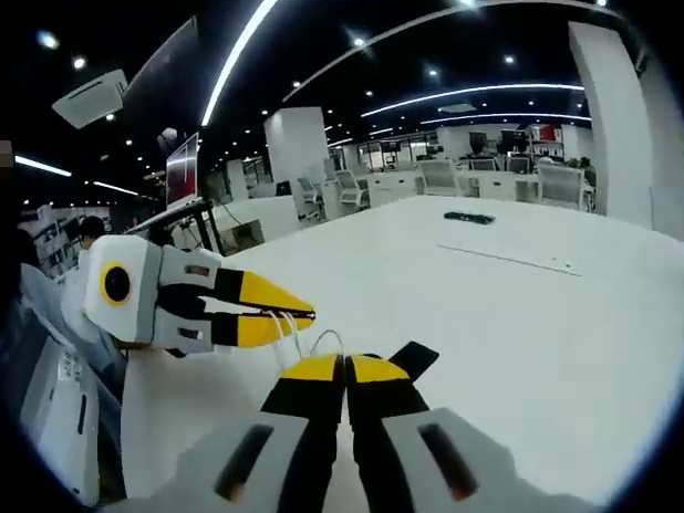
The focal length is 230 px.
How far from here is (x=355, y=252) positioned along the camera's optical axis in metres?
0.45

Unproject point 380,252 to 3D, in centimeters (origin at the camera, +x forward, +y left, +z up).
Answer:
(43.5, -7.2, 0.7)

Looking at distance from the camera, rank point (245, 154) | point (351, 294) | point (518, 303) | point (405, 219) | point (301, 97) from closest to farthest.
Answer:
point (518, 303) → point (351, 294) → point (405, 219) → point (301, 97) → point (245, 154)

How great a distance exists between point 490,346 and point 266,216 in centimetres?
237.1

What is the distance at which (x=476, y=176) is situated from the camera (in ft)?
7.09

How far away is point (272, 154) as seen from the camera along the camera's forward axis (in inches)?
191.01

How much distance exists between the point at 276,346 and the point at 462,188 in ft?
8.90

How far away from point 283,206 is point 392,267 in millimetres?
2203

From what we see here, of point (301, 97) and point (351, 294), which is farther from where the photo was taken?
point (301, 97)

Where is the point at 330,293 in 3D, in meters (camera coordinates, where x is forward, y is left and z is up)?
(0.308, 0.015, -0.049)

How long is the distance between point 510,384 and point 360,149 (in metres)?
6.07

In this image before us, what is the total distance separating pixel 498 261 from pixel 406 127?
5.98m

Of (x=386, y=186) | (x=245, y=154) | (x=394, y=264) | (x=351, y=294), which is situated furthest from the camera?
(x=245, y=154)

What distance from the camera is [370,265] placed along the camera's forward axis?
381 mm

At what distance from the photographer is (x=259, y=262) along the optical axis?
482 mm

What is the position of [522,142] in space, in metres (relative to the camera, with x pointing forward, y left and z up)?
(3.260, -3.689, 2.345)

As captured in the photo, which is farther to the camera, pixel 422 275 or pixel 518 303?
pixel 422 275

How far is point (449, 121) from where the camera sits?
464.9 cm

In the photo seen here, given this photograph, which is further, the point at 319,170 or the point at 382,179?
the point at 319,170

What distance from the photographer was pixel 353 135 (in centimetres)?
540.9

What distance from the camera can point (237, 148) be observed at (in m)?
5.19

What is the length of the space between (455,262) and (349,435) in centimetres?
31.2

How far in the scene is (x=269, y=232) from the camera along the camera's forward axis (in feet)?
7.66
